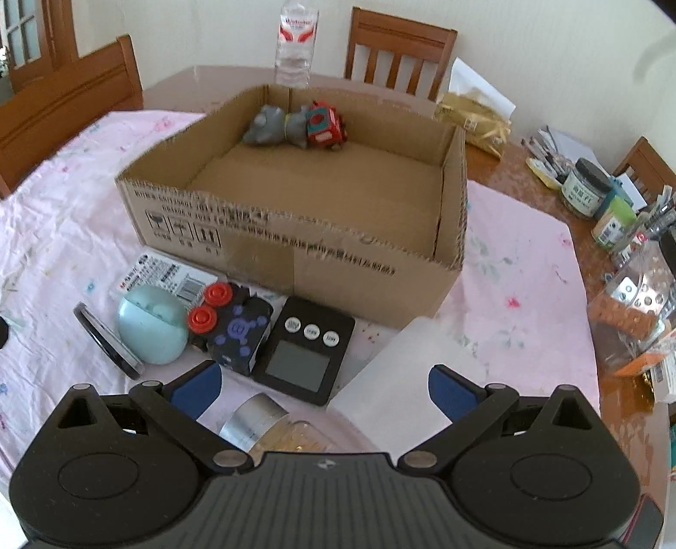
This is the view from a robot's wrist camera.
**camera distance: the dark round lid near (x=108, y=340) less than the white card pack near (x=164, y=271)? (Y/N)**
Y

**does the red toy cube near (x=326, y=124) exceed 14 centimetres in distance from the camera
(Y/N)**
Y

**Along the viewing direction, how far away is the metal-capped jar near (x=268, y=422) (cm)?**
Seen from the camera, the metal-capped jar near (x=268, y=422) lies at a depth of 14.2 centimetres.

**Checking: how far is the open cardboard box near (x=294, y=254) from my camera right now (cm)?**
The open cardboard box near (x=294, y=254) sits 19.4 centimetres from the camera.

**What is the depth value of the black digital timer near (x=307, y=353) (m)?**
The black digital timer near (x=307, y=353) has a depth from the camera of 0.203 metres.

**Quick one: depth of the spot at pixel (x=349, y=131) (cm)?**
The camera is separated from the spot at pixel (x=349, y=131) by 36.6 centimetres.

